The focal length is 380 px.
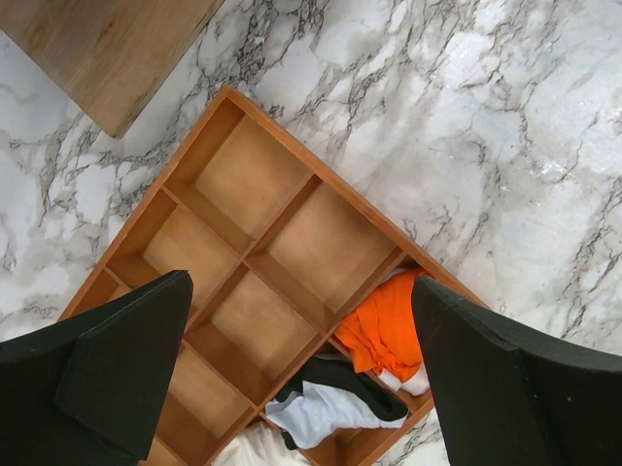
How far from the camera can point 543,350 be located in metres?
0.075

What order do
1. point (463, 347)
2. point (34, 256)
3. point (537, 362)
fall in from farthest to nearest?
point (34, 256), point (463, 347), point (537, 362)

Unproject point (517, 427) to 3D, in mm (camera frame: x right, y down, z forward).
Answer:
(38, 36, 70)

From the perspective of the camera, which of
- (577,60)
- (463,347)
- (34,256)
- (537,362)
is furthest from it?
(34,256)

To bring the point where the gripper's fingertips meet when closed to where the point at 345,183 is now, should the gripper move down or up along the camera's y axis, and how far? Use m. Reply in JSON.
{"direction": "up", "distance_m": 0.058}

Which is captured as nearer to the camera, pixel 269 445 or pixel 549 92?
pixel 549 92

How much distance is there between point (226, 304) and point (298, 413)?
11.1 cm

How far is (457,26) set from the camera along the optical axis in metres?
0.278

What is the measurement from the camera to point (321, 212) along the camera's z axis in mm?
309

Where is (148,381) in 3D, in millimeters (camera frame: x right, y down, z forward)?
(-49, 42, 112)

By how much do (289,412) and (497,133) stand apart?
0.260m

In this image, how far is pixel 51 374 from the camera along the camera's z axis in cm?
7.2

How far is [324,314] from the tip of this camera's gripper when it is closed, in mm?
158

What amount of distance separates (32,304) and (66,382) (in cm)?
38.5

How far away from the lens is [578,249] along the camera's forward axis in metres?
0.281

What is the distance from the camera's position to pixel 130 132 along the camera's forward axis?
33.6 cm

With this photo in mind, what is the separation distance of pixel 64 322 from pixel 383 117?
10.22 inches

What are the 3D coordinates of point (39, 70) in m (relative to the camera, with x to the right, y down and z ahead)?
(-0.251, -0.154, 0.345)

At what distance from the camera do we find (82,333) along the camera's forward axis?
3.36 inches

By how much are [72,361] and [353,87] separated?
0.274 metres

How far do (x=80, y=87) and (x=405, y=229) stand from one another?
0.303 metres

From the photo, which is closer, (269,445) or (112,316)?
(112,316)

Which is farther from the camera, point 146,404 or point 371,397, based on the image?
point 371,397

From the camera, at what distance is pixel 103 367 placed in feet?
0.291

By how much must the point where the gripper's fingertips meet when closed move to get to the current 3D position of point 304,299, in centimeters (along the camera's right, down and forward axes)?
(-0.1, 3.0, 15.0)

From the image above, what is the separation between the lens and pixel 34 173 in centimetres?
36.0

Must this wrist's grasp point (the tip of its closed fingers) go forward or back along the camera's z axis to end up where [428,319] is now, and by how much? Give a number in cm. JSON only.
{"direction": "back", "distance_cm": 2.3}
